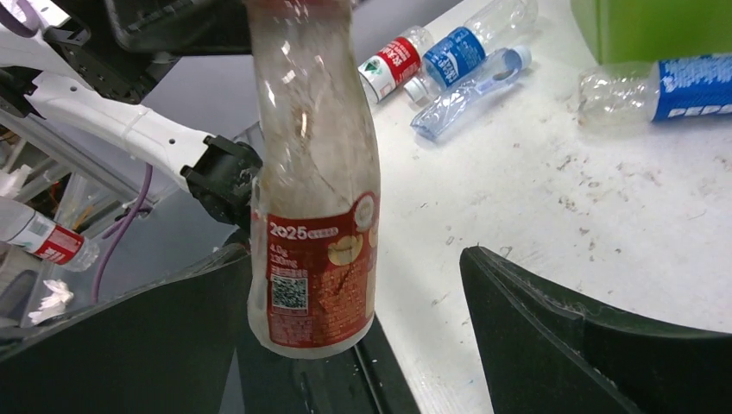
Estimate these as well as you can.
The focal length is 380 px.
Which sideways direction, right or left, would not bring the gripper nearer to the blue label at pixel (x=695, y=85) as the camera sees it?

left

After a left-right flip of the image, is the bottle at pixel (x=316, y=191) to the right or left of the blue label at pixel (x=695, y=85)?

right

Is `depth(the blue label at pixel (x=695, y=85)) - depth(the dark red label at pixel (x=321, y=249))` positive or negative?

positive

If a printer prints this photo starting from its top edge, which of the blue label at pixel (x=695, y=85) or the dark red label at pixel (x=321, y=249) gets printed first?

the blue label

